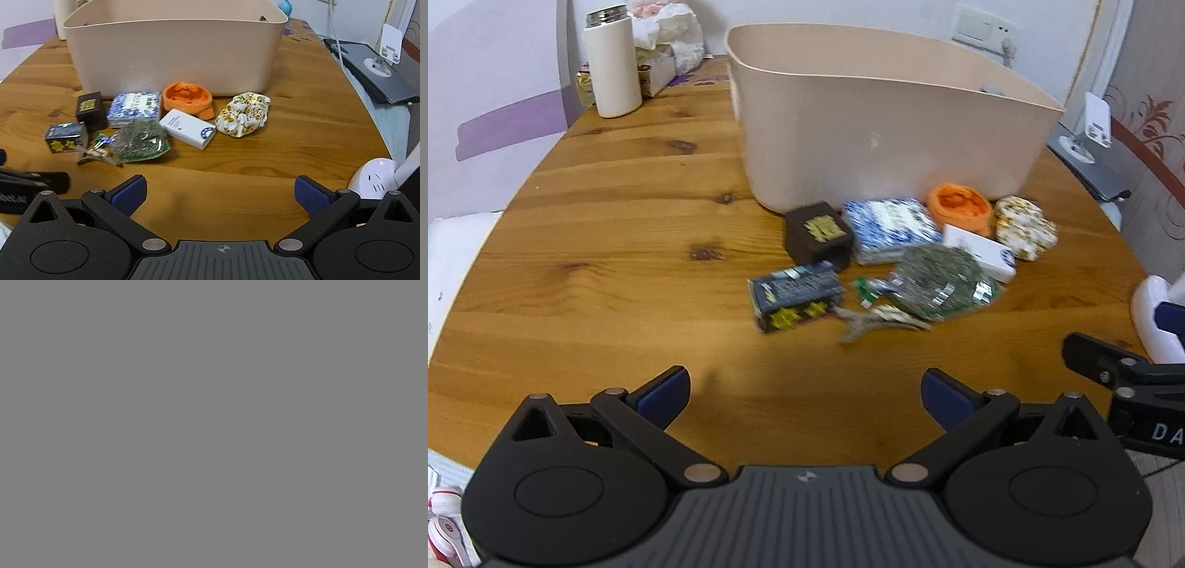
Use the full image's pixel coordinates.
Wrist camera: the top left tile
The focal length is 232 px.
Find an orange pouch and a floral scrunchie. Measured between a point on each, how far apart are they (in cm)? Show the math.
Orange pouch: pixel (188, 98), depth ≈ 29.7 cm
Floral scrunchie: pixel (243, 113), depth ≈ 27.2 cm
Difference in the image plane ≈ 7.3 cm
Depth difference = 29.7 - 27.2 = 2.5 cm
Distance = √(difference in the image plane² + depth difference²) = √(7.3² + 2.5²) = 7.7 cm
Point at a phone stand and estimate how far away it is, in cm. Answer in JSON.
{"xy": [378, 70], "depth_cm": 57.5}
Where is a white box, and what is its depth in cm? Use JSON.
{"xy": [190, 129], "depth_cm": 25.8}
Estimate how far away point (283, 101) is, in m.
0.34
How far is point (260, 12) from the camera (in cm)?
37.5
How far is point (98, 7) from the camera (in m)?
0.33
